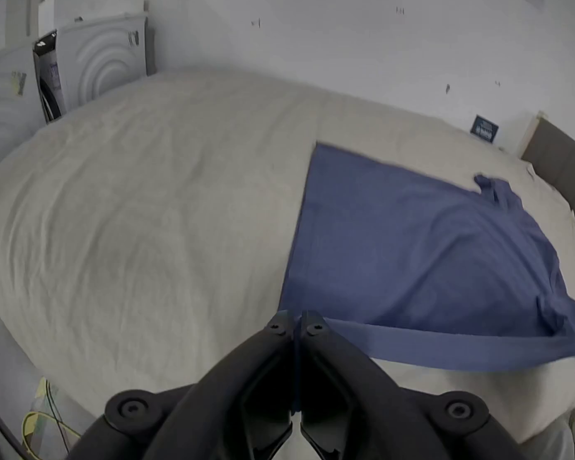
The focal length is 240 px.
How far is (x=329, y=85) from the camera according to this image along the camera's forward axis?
3.195 ft

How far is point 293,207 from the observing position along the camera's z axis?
0.334 metres

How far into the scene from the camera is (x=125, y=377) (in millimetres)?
158

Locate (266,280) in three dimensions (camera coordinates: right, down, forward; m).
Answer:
(-0.023, 0.055, 0.254)

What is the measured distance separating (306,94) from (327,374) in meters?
0.884

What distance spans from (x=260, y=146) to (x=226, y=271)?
0.904 ft

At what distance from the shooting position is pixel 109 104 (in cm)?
54.2

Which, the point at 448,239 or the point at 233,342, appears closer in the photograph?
the point at 233,342

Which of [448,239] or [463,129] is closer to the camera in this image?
[448,239]

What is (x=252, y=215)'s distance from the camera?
31.4 cm

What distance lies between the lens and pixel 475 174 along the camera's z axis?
0.495 m

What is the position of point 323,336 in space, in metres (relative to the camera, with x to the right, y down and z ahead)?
(0.014, 0.043, 0.087)

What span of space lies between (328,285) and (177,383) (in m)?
0.186

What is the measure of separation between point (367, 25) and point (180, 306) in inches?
46.93

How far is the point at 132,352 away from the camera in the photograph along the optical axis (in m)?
0.176

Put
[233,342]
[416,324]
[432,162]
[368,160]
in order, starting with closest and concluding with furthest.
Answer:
[233,342]
[416,324]
[368,160]
[432,162]

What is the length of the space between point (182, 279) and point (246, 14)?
1.199 m

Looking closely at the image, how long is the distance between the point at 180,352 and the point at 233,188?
239 mm

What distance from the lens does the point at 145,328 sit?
0.195 metres

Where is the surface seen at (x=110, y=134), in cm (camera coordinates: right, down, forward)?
(-41.5, -21.2, 41.6)

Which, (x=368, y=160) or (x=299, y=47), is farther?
(x=299, y=47)

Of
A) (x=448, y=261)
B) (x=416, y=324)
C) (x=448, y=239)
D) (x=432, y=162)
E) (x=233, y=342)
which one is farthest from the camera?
(x=432, y=162)

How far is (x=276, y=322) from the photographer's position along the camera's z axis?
101 millimetres
